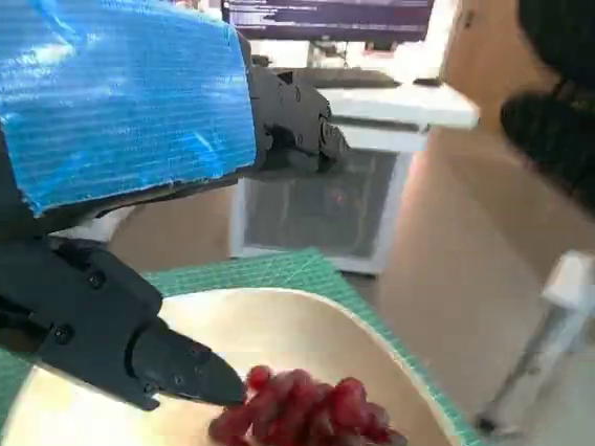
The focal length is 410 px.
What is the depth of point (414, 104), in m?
1.116
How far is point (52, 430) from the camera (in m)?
0.227
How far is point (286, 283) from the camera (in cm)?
44.7
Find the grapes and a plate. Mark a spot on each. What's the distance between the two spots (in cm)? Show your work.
Grapes: pixel (317, 430), depth ≈ 24.6 cm
Plate: pixel (83, 439), depth ≈ 24.7 cm
Gap across the image ≈ 14.2 cm
Depth gap = 24.7 - 24.6 = 0.1 cm
Total distance = sqrt(gap across the image^2 + depth gap^2) = sqrt(14.2^2 + 0.1^2) = 14.2 cm
